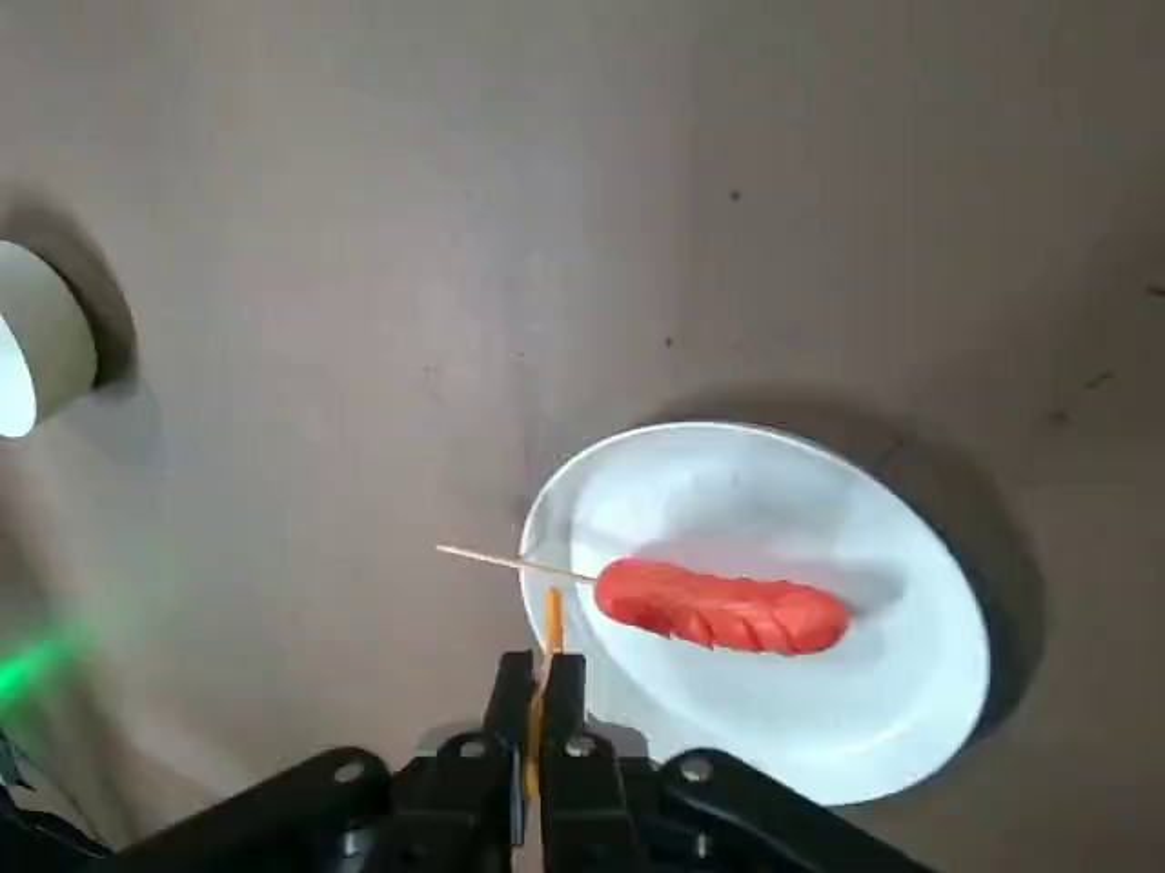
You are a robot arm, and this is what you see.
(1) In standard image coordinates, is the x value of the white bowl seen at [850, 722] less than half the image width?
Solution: no
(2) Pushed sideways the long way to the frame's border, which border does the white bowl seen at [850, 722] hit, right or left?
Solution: left
